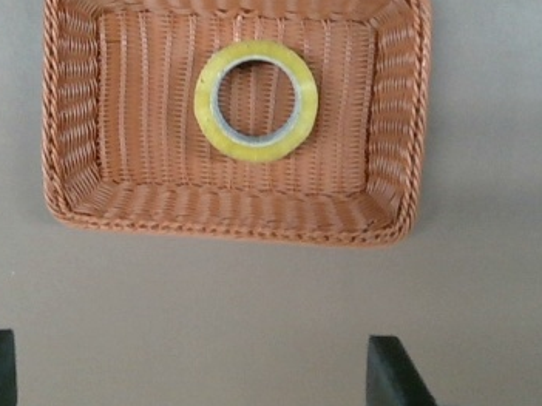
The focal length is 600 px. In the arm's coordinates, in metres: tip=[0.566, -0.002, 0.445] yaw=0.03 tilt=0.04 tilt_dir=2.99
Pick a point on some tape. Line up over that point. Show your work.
Tape: at (244, 147)
Where the gripper would land: (236, 168)
Gap right in the image ≈ 0.009 m
Gap up in the image ≈ 0.024 m
Image right, in the arm's axes = (cos(yaw), sin(yaw)) = (cos(0.03), sin(0.03)) = (1.000, 0.030)
Image up, in the arm's axes = (-sin(yaw), cos(yaw)) = (-0.030, 1.000)
Move = gap right × image right + gap up × image up = 0.009 × (1.000, 0.030) + 0.024 × (-0.030, 1.000) = (0.008, 0.024) m
Target = tip + move = (0.566, -0.002) + (0.008, 0.024) = (0.574, 0.022) m
Length of the move = √(0.008² + 0.024²) = 0.025 m
Lined up before the move (within 0.02 m)? 0.025 ≥ 0.02, so no
